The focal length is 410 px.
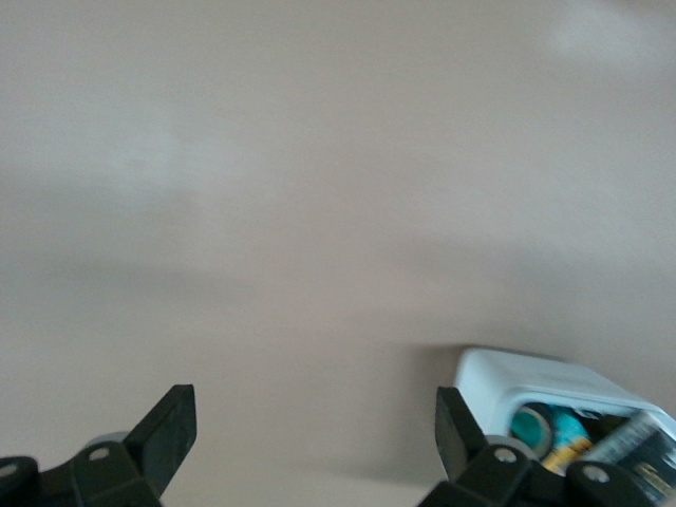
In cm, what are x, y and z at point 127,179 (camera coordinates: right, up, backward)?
(-21.9, 8.1, -41.6)

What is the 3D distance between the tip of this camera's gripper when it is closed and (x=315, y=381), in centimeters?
29.4

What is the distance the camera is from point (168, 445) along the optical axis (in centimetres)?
12.8

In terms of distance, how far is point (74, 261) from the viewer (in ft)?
1.40

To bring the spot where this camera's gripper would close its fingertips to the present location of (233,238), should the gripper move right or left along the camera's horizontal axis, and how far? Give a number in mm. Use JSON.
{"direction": "left", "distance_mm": 101}

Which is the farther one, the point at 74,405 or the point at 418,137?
the point at 74,405

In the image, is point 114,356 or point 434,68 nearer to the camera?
point 434,68

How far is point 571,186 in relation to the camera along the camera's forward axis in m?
0.42

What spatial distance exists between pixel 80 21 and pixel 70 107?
0.268ft

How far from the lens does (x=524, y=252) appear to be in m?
0.43

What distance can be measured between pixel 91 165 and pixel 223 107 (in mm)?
148

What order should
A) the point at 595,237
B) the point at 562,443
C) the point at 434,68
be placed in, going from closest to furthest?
the point at 562,443
the point at 434,68
the point at 595,237

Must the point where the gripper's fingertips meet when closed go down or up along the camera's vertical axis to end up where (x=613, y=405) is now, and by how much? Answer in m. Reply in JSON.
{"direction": "down", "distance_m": 0.060}

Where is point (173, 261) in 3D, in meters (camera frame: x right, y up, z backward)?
(-0.176, -0.004, -0.428)

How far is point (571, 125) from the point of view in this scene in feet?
1.36

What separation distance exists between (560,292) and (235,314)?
351 millimetres

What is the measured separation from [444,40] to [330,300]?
28.7 cm

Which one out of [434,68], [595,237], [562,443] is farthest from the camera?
[595,237]

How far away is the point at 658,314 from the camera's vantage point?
0.45m

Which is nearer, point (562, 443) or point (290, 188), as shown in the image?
point (562, 443)

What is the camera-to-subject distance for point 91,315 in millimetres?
434

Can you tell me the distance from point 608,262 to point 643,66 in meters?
0.20

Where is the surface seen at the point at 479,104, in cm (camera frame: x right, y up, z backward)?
(13.9, 15.6, -41.2)

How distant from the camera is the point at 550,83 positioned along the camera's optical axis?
410mm

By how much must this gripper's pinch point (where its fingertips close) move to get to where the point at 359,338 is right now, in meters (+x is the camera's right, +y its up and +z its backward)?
(0.030, -0.025, -0.279)

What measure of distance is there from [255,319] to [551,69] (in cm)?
39.9

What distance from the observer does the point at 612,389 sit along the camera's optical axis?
0.37 meters
